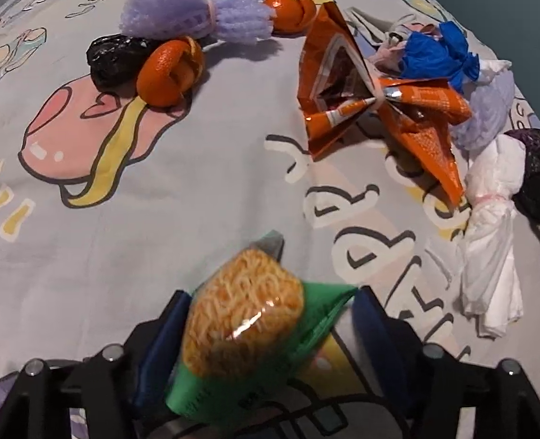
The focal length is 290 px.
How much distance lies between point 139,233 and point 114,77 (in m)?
0.136

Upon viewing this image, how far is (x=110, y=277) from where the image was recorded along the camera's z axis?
133mm

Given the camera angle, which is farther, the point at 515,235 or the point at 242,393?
the point at 515,235

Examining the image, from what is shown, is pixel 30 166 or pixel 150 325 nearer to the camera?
pixel 150 325

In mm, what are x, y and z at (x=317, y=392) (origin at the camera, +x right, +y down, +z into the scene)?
(21, 77, 113)

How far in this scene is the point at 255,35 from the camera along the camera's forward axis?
20.7cm

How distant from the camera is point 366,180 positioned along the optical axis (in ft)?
0.547

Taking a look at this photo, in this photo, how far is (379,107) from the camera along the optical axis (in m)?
0.159

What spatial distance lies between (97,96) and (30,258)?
141 millimetres

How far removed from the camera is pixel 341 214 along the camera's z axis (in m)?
0.155

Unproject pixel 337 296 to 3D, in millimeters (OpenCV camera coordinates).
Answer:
(26, 30, 108)

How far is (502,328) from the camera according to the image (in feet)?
0.379

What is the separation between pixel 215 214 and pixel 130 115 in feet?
0.352

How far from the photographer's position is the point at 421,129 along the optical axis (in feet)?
0.538

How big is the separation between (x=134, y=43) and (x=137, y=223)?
0.141 meters

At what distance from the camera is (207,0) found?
0.585 ft

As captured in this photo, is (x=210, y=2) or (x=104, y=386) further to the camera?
(x=210, y=2)

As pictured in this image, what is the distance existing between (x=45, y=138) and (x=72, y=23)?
262mm

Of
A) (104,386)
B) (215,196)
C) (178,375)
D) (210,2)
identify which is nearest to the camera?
(104,386)

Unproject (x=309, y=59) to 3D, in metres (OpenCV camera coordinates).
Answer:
(0.023, -0.096, 0.155)

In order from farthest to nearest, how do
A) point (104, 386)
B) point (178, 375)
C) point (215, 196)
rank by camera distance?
point (215, 196) → point (178, 375) → point (104, 386)

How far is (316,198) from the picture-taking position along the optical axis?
0.523ft

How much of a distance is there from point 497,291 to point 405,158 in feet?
0.343
